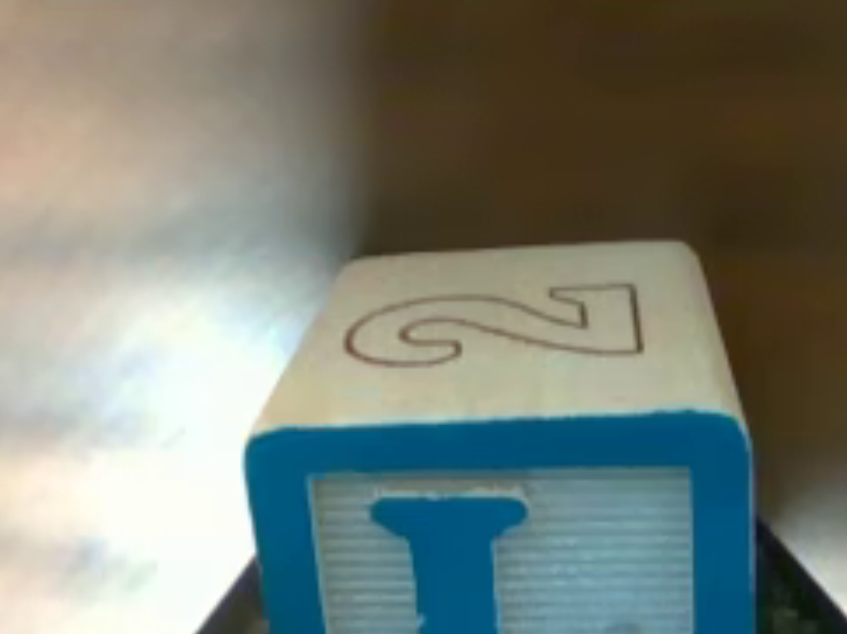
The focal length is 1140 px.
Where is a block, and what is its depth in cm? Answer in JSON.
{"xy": [498, 457], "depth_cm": 6.8}
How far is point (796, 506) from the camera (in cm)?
9.9
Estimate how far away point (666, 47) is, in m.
0.09
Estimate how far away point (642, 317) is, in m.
0.08
